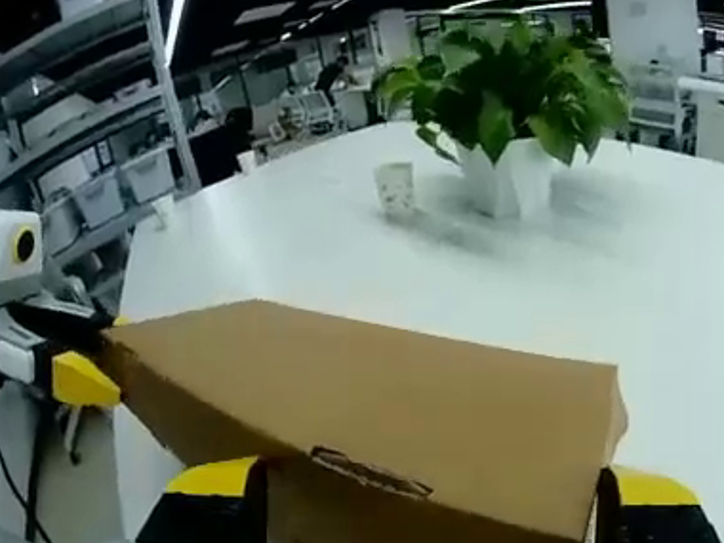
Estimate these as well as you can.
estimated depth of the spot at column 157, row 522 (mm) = 71
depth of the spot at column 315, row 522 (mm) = 113
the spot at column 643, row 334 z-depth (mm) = 307
